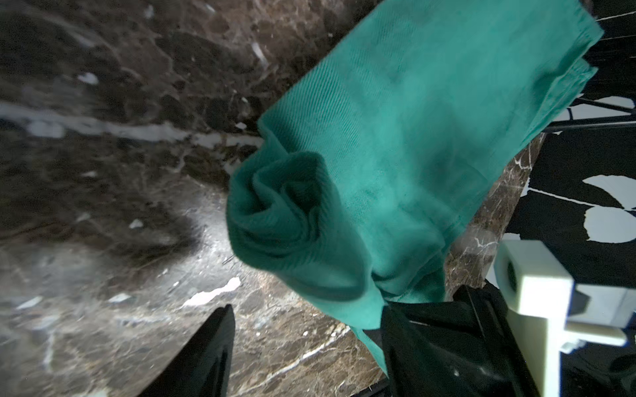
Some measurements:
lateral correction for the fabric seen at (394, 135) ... Right.
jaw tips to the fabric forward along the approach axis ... 0.087 metres.
